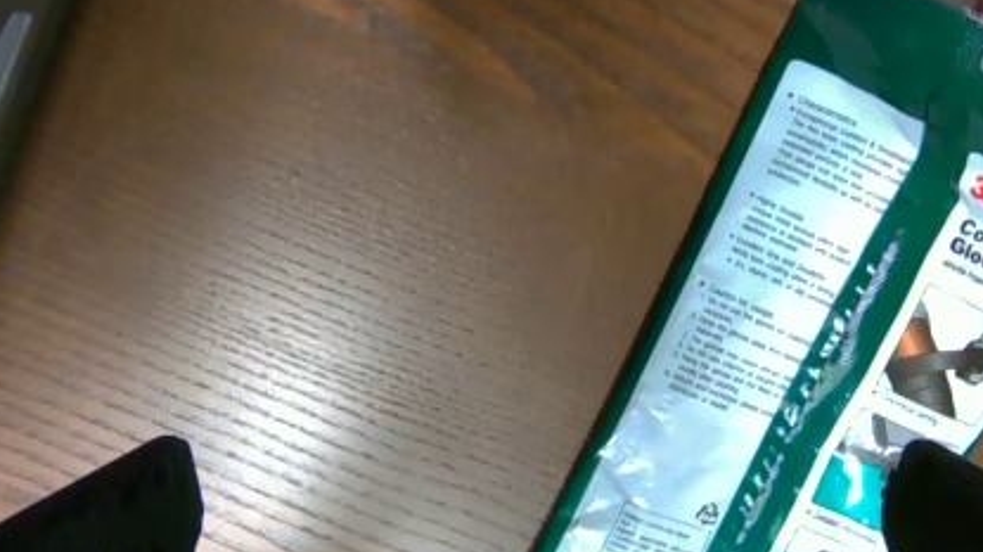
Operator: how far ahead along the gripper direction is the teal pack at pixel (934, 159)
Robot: 7 inches.
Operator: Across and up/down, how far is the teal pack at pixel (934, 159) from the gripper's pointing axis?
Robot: 5 inches right / 1 inch down.
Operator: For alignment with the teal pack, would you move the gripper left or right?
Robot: Right.
